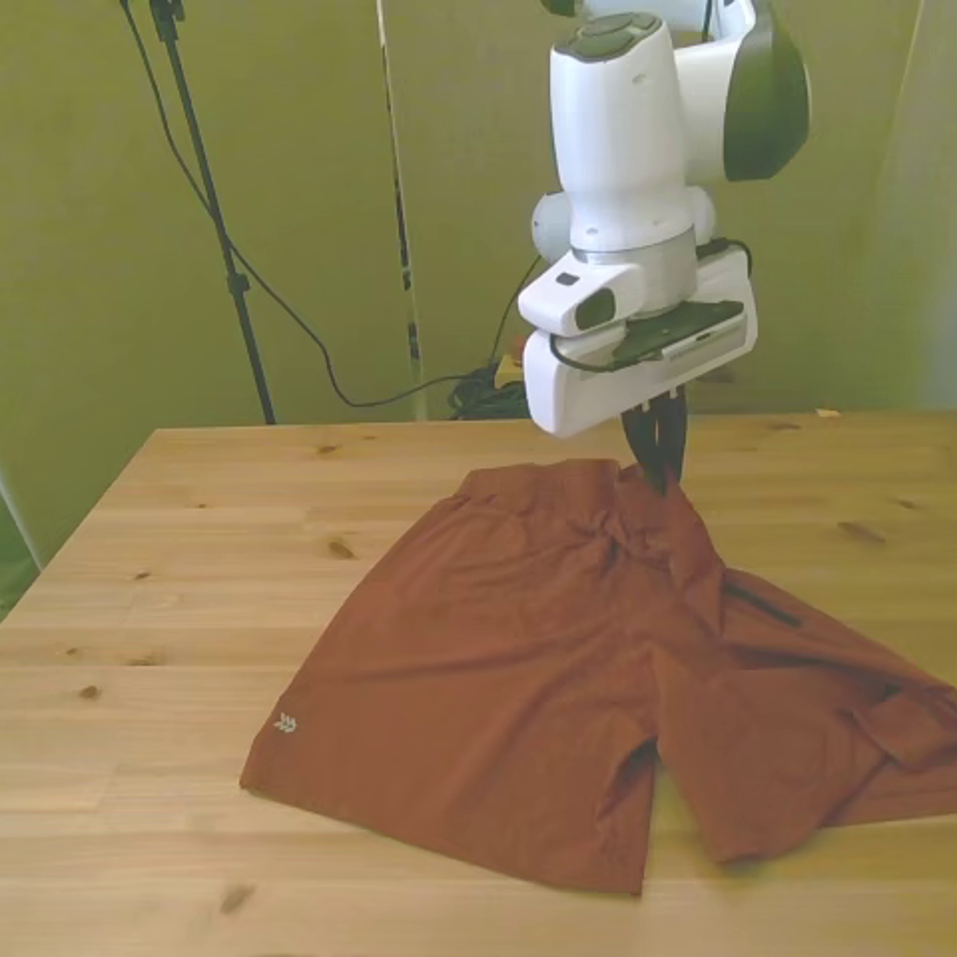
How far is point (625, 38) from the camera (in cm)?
46.9
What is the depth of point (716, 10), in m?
0.615
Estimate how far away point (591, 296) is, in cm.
52.4
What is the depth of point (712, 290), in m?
0.588
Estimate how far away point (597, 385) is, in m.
0.572
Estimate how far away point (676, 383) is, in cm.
61.7
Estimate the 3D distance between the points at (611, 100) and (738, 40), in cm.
14.1
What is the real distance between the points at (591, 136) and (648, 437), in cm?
23.6
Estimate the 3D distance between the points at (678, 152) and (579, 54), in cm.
8.7
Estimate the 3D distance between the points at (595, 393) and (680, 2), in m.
0.362
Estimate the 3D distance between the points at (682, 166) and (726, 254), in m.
0.109
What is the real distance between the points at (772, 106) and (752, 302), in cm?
14.2
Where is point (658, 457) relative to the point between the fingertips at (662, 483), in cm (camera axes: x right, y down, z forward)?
-0.9, -2.1, -3.0
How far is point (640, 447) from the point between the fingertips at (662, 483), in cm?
4.6
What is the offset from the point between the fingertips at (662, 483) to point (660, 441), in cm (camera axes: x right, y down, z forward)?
-0.9, -3.4, -3.5
